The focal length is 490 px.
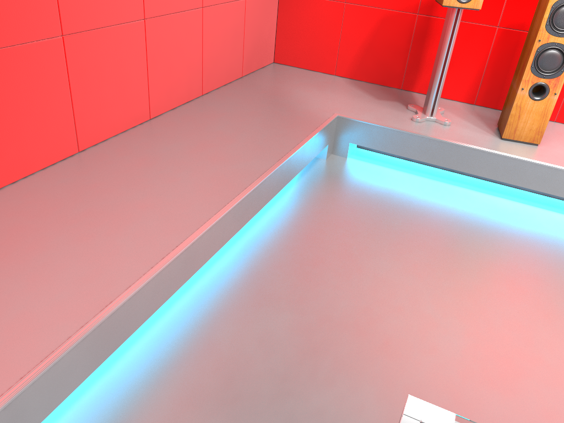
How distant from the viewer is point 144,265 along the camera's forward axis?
1.54 meters

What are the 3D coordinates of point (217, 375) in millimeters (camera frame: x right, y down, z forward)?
(-199, 507, 1512)

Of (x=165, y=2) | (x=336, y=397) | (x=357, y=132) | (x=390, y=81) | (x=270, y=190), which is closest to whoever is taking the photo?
(x=336, y=397)

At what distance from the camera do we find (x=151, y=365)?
1.52 metres

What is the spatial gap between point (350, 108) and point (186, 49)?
1024mm

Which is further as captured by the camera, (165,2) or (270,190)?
(165,2)

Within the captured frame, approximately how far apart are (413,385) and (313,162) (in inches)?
63.0

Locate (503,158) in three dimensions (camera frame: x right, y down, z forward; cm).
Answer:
(117, -28, 259)

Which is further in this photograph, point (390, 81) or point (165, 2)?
point (390, 81)

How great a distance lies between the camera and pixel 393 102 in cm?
318

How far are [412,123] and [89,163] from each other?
5.89ft

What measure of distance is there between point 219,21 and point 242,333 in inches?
78.3

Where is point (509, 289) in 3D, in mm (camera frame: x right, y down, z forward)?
(934, 322, 2004)

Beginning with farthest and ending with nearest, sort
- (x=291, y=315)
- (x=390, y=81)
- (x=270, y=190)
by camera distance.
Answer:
(x=390, y=81) → (x=270, y=190) → (x=291, y=315)

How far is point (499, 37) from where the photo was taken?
9.97ft

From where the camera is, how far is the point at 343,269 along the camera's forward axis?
2025 millimetres

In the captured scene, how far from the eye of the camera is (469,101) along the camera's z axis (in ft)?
10.8

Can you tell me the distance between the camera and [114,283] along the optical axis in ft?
4.78

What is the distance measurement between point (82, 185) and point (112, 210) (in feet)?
0.77

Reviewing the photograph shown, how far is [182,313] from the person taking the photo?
1726mm

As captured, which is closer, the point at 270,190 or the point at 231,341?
the point at 231,341

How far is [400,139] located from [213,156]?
3.71ft

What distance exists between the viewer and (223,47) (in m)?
3.03
